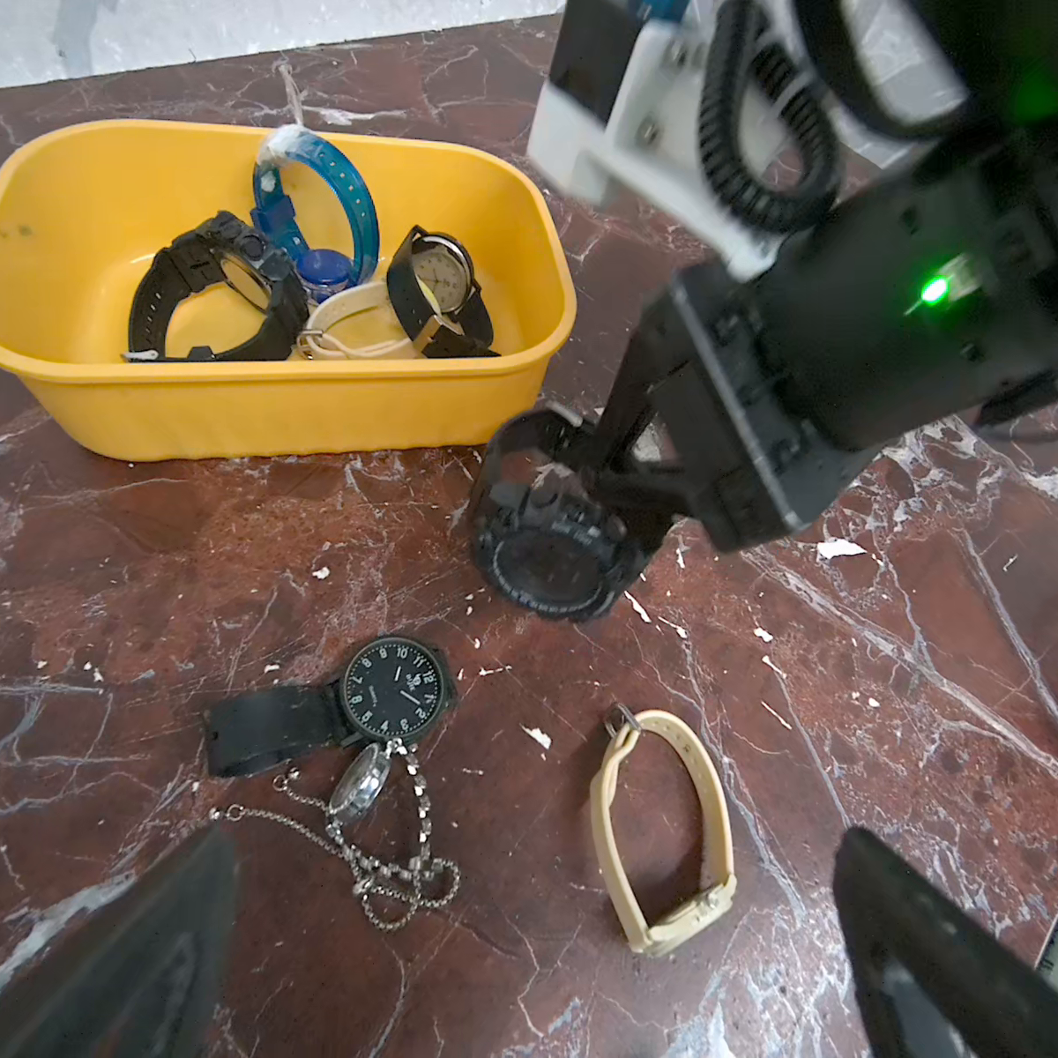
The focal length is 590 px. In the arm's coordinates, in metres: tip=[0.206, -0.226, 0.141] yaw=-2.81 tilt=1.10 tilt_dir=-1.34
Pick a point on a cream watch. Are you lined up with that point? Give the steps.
Cream watch: pixel (681, 923)
Where the gripper would land if it went straight down: (472, 922)
Error right in the picture ≈ 0.063 m
Error up in the picture ≈ -0.003 m
Picture right, in the arm's axes = (cos(yaw), sin(yaw)) = (cos(-2.81), sin(-2.81)) = (-0.946, -0.326)
Picture up, in the arm's axes = (-sin(yaw), cos(yaw)) = (0.326, -0.946)
Move = error right * picture right + error up * picture up = 0.063 * (-0.946, -0.326) + (-0.003) * (0.326, -0.946) = (-0.061, -0.018) m
Goal = tip + move = (0.206, -0.226) + (-0.061, -0.018) = (0.145, -0.244) m
Distance to move = sqrt((-0.061)^2 + (-0.018)^2) = 0.064 m
Lined up (within 0.02 m)? 0.064 >= 0.02, so no
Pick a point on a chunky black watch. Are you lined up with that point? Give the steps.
Chunky black watch: pixel (223, 251)
Where the gripper would land if it went straight down: (472, 922)
Error right in the picture ≈ -0.141 m
Error up in the picture ≈ 0.256 m
Picture right, in the arm's axes = (cos(yaw), sin(yaw)) = (cos(-2.81), sin(-2.81)) = (-0.946, -0.326)
Picture up, in the arm's axes = (-sin(yaw), cos(yaw)) = (0.326, -0.946)
Move = error right * picture right + error up * picture up = -0.141 * (-0.946, -0.326) + 0.256 * (0.326, -0.946) = (0.217, -0.196) m
Goal = tip + move = (0.206, -0.226) + (0.217, -0.196) = (0.423, -0.422) m
Distance to move = sqrt(0.217^2 + (-0.196)^2) = 0.292 m
Lined up (within 0.02 m)? 0.292 >= 0.02, so no
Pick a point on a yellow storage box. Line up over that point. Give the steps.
Yellow storage box: pixel (94, 196)
Where the gripper would land if it went straight down: (472, 922)
Error right in the picture ≈ -0.209 m
Error up in the picture ≈ 0.283 m
Picture right, in the arm's axes = (cos(yaw), sin(yaw)) = (cos(-2.81), sin(-2.81)) = (-0.946, -0.326)
Picture up, in the arm's axes = (-sin(yaw), cos(yaw)) = (0.326, -0.946)
Move = error right * picture right + error up * picture up = -0.209 * (-0.946, -0.326) + 0.283 * (0.326, -0.946) = (0.290, -0.200) m
Goal = tip + move = (0.206, -0.226) + (0.290, -0.200) = (0.496, -0.426) m
Distance to move = sqrt(0.290^2 + (-0.200)^2) = 0.352 m
Lined up already (within 0.02 m)? 0.352 >= 0.02, so no
